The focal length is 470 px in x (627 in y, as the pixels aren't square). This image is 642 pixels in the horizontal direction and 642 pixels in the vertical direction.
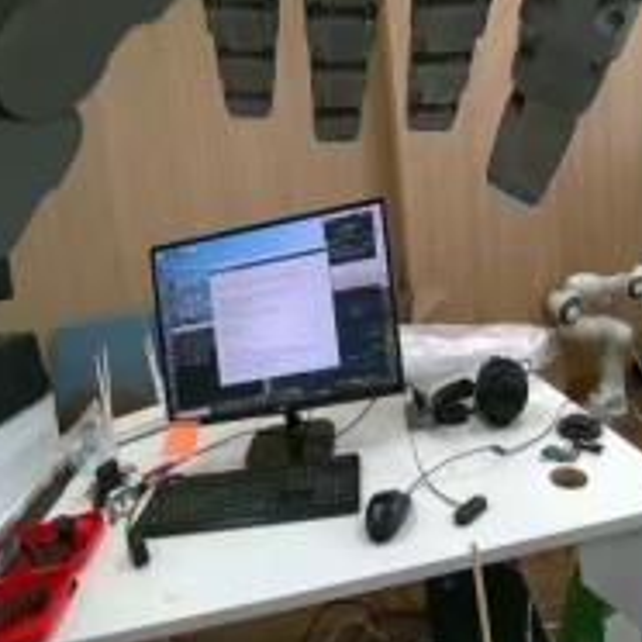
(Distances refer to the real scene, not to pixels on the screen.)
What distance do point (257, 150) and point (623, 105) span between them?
209.1cm

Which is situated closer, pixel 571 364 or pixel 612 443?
pixel 612 443

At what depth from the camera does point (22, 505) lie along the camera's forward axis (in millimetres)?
1105

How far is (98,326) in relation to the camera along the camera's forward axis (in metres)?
2.462

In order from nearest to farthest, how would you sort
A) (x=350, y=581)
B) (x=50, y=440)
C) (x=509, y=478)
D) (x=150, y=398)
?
(x=350, y=581) → (x=509, y=478) → (x=50, y=440) → (x=150, y=398)

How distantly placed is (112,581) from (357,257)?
65.9 centimetres

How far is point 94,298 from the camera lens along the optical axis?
9.156 ft

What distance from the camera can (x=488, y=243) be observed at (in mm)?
2579

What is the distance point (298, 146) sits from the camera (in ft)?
8.881

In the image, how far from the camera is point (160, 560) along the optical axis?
0.831m

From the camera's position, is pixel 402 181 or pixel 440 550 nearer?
pixel 440 550

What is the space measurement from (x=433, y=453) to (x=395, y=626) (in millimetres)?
869

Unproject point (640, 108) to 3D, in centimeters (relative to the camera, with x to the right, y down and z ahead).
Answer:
(181.6, -91.1, 267.2)

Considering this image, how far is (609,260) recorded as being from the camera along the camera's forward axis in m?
2.787

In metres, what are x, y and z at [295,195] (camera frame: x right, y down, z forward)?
(-0.153, -0.556, 2.752)

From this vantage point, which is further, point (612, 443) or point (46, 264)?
point (46, 264)

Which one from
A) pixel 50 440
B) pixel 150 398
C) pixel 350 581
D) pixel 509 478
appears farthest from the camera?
pixel 150 398

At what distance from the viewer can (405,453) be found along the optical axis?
3.276 ft

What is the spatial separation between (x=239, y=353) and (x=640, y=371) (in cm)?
285.6

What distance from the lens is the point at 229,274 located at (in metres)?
1.065

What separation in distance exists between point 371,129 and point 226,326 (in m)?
1.901

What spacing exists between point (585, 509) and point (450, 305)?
190.3 cm

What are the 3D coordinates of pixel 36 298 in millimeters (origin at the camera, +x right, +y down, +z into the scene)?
(-1703, -101, 2776)
